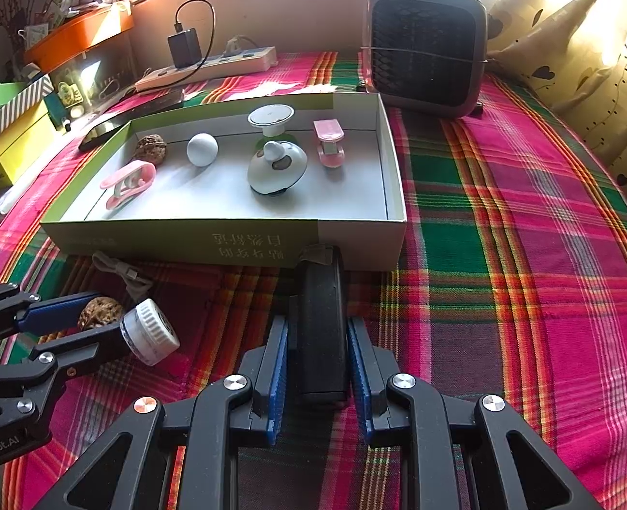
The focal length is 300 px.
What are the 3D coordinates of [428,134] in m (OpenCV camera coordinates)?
(0.100, -0.105, 0.231)

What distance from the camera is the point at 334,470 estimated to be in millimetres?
93

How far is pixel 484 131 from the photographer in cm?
23.6

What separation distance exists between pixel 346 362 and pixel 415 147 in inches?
7.32

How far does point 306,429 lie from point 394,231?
0.295ft

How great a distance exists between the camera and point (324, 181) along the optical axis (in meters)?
0.194

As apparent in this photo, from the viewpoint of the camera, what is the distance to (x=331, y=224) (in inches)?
4.85

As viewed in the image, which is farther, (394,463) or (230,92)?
(230,92)

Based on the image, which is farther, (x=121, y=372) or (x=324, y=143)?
(x=324, y=143)

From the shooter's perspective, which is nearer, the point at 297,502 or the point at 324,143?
the point at 297,502

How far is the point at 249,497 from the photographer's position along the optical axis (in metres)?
0.086

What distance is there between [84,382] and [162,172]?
17.7 cm

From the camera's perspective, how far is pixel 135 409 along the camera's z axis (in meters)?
0.062

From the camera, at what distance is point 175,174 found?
0.717 feet

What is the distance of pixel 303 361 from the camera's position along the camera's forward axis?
10.0 cm

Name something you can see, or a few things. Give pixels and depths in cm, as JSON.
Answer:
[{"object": "small heater", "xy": [426, 47], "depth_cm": 20.0}, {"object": "charger", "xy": [185, 49], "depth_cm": 37.2}]

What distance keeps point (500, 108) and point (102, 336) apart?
0.425 meters

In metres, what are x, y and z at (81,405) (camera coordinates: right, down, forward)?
(-0.123, 0.081, 0.107)
